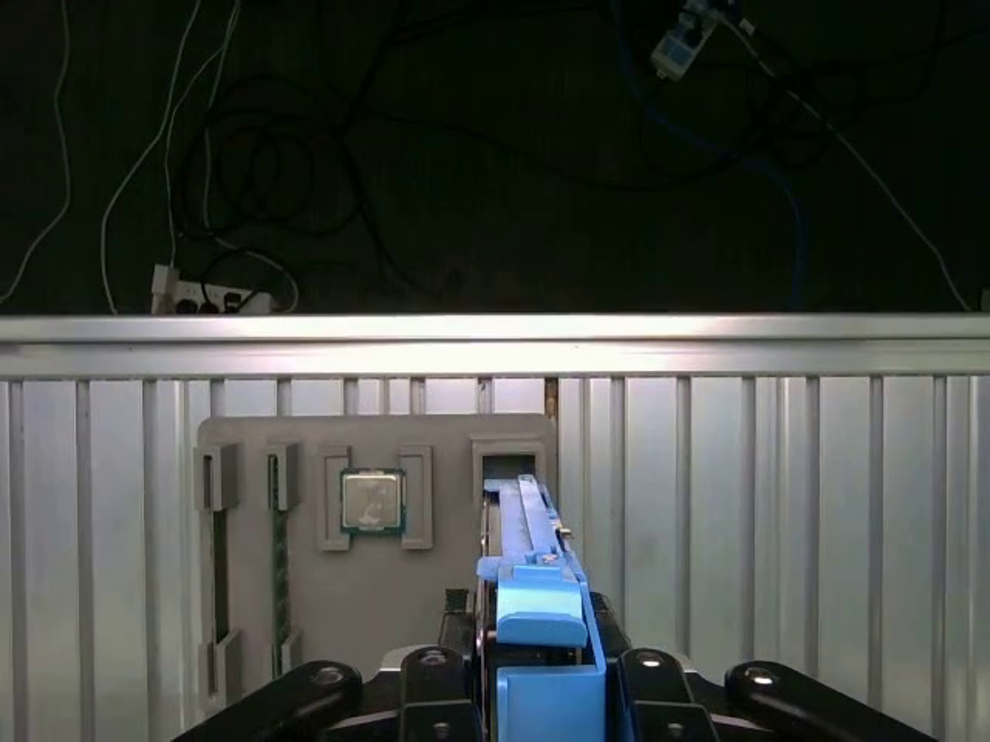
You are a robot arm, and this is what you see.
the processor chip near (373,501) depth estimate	0.344 metres
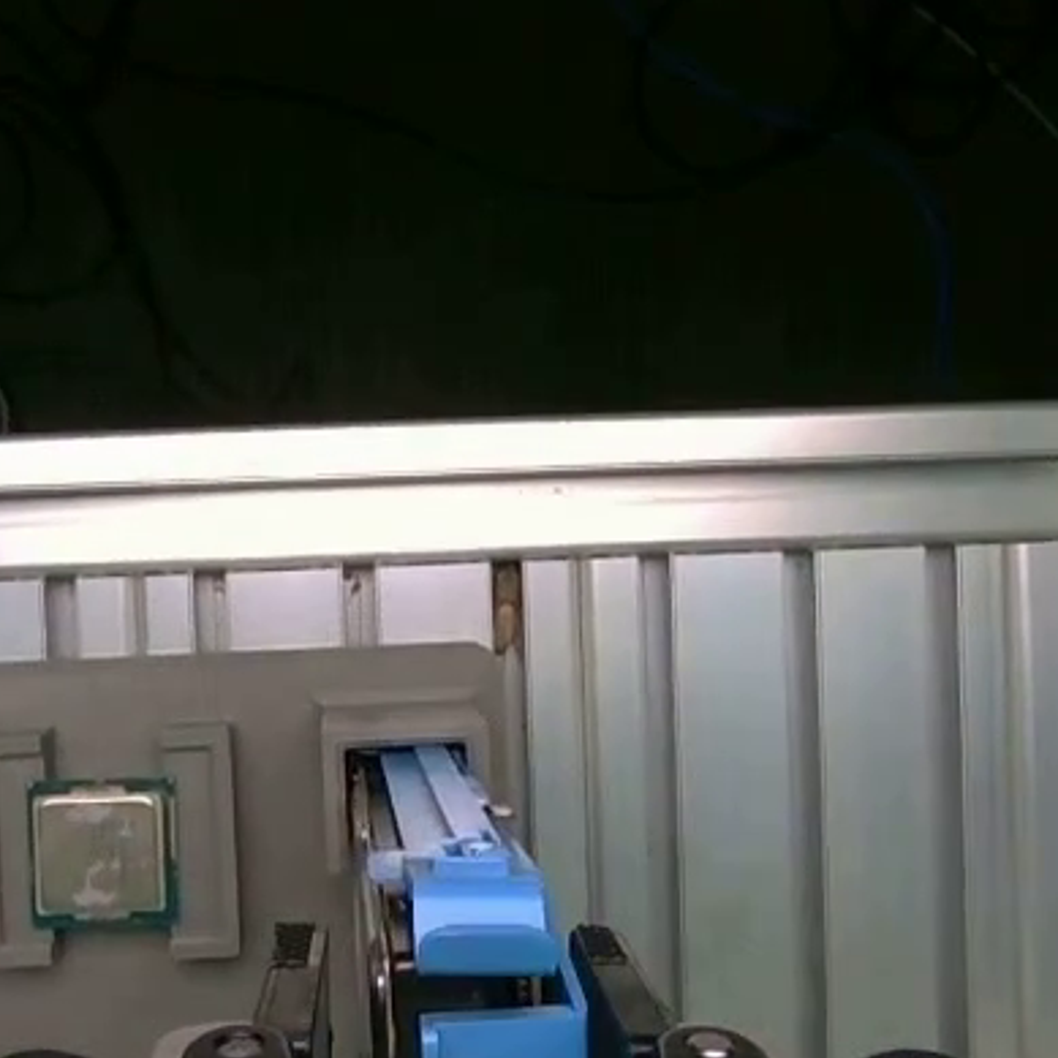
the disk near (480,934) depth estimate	0.130 metres
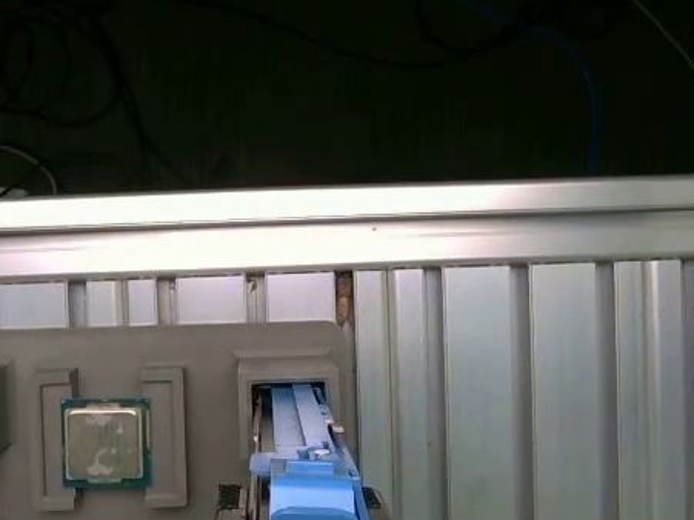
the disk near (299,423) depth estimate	0.187 metres
